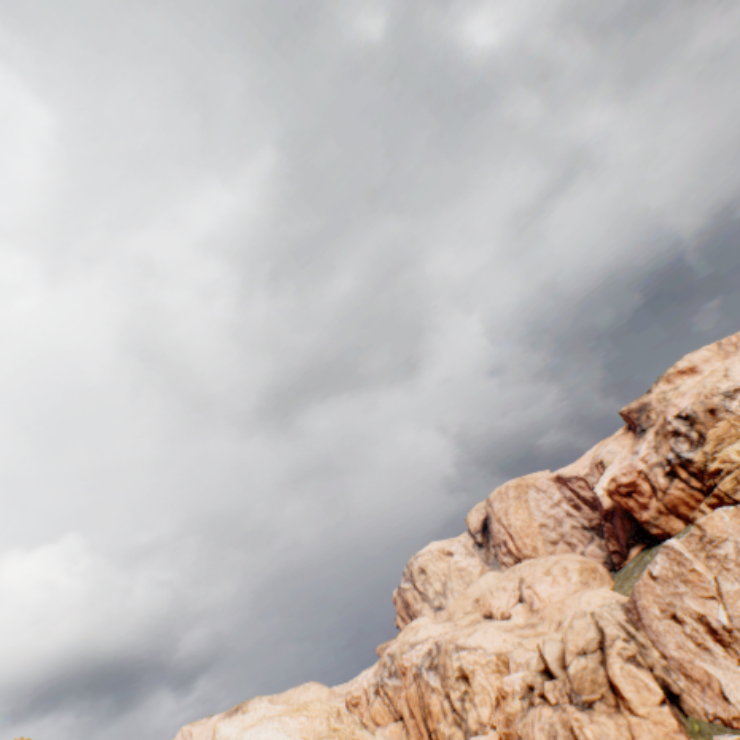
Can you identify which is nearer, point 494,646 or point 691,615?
point 691,615

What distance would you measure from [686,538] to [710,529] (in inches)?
64.6

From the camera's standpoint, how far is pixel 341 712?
60045 mm

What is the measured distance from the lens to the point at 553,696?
30.5 m

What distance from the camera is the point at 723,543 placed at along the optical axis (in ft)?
98.0

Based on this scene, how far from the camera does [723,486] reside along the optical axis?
106 feet

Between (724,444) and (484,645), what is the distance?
51.5 metres

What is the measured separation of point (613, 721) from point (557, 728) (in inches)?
136

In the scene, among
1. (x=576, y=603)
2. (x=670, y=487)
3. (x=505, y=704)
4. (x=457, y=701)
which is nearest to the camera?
(x=505, y=704)

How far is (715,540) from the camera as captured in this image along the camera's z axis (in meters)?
30.2

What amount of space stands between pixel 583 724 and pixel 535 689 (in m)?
5.21

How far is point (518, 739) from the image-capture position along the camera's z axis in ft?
109

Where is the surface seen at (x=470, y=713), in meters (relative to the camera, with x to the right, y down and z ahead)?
(13.24, 46.35, 67.65)

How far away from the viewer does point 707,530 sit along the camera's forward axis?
3077 centimetres

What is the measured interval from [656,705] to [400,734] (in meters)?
66.6

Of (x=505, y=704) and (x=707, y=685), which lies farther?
(x=505, y=704)

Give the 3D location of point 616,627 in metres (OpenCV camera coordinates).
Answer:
(14.37, 15.22, 30.07)

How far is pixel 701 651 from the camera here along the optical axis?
27.1 meters

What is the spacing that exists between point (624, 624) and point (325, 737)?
42979mm

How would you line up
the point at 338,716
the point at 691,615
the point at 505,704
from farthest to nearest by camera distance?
the point at 338,716
the point at 505,704
the point at 691,615

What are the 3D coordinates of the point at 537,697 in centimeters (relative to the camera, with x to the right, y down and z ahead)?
(1049, 2088, 3215)

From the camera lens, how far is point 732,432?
33337 millimetres

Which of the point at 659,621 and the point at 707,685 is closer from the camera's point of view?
the point at 707,685
